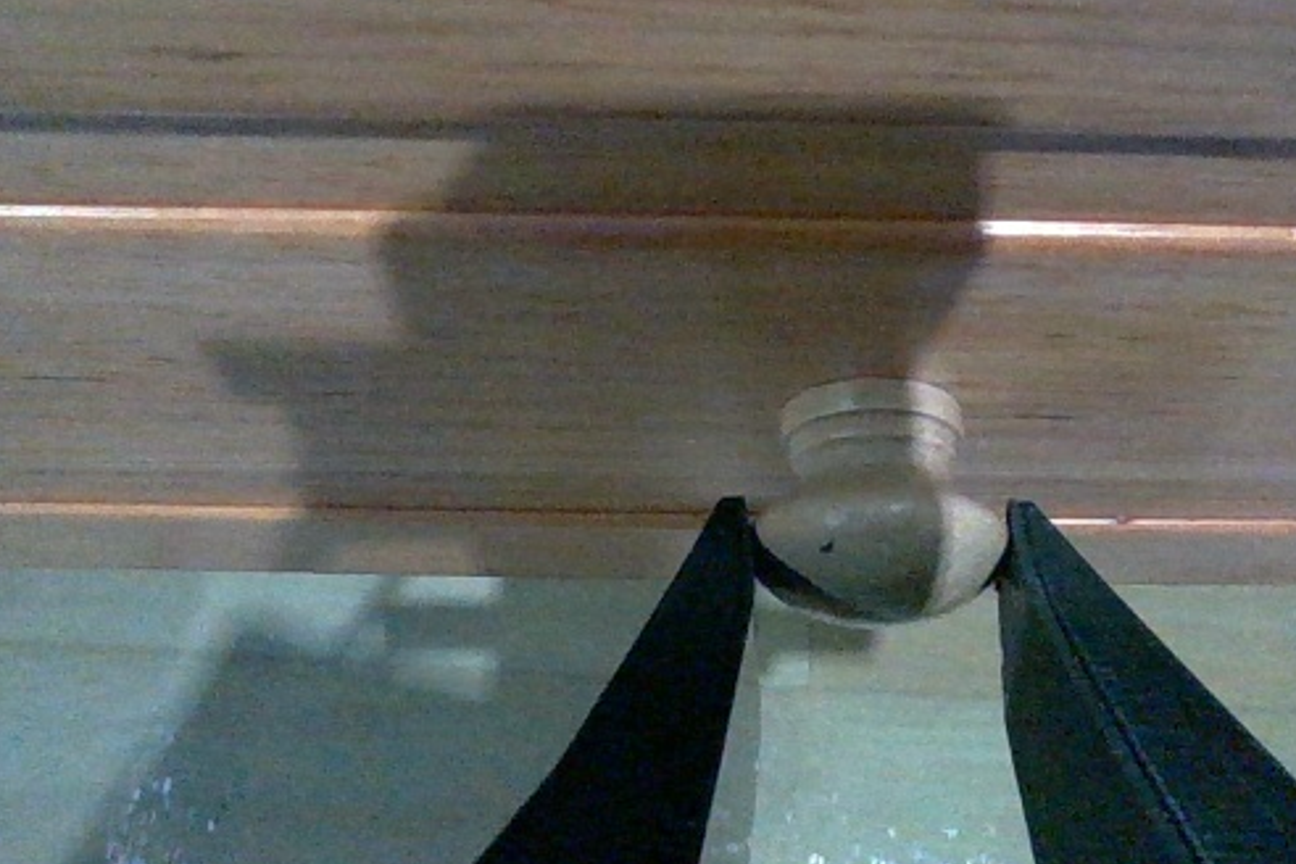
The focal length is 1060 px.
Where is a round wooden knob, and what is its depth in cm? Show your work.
Pixel: (878, 475)
Edges: (836, 382), (908, 619)
Size in pixels = sqrt((908 - 836)^2 + (619 - 382)^2) = 248 px
Physical size ≈ 2.2 cm
Distance from the camera = focal length * physical size / size in pixels = 1060 * 2.2 / 248 = 9.4 cm
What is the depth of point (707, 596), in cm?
8.0
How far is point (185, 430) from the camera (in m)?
0.11
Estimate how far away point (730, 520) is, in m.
0.09
